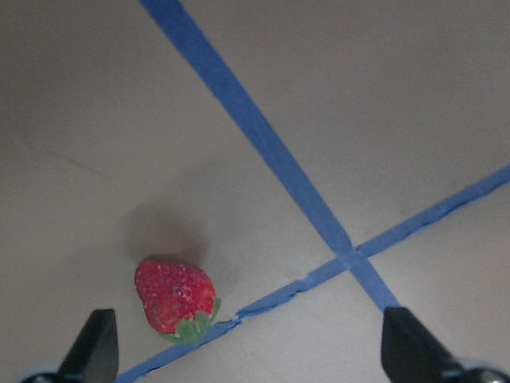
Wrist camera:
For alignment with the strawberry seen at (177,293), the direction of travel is left.
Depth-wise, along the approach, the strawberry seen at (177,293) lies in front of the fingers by 1.9 centimeters.
